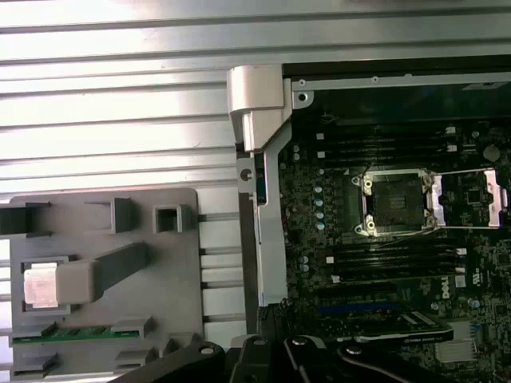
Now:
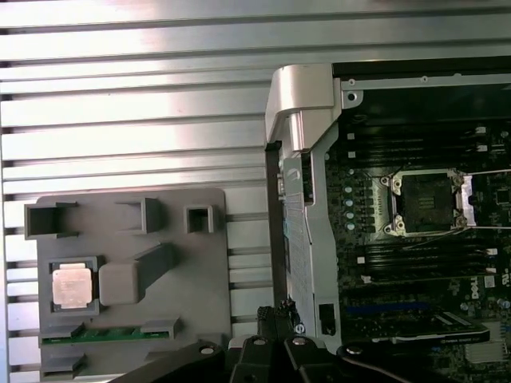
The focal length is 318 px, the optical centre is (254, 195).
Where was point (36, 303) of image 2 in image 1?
[8, 303]
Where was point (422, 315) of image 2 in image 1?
[390, 315]
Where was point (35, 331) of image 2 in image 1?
[7, 331]
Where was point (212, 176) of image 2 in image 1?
[187, 176]
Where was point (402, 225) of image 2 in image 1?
[372, 225]
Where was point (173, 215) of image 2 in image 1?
[144, 215]
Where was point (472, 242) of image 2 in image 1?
[442, 242]
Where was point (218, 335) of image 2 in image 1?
[190, 334]
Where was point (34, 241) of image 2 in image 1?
[7, 240]
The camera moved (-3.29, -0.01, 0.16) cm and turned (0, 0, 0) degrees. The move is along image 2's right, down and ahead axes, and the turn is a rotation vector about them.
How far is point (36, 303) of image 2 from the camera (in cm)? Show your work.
Match in image 1: (8, 303)
Lens distortion: small
Corrected for the turn = (8, 303) rotated by (0, 0, 0) degrees = (8, 303)
Disparity in x = 8 - 36 = -28 px
Pixels from centre = 8 - 254 = -246 px
Depth = (focal length × move right - pixels from centre × move ahead) / disparity = (318 × (-3.29) - (-246) × 0.16) / (-28) = (-1046.22 - (-39.36)) / (-28) = -1006.86 / (-28) = 36.0 cm
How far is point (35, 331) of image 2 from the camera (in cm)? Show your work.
Match in image 1: (7, 331)
Lens distortion: small
Corrected for the turn = (7, 331) rotated by (0, 0, 0) degrees = (7, 331)
Disparity in x = 7 - 35 = -28 px
Pixels from centre = 7 - 254 = -247 px
Depth = (focal length × move right - pixels from centre × move ahead) / disparity = (318 × (-3.29) - (-247) × 0.16) / (-28) = (-1046.22 - (-39.52)) / (-28) = -1006.7 / (-28) = 36.0 cm
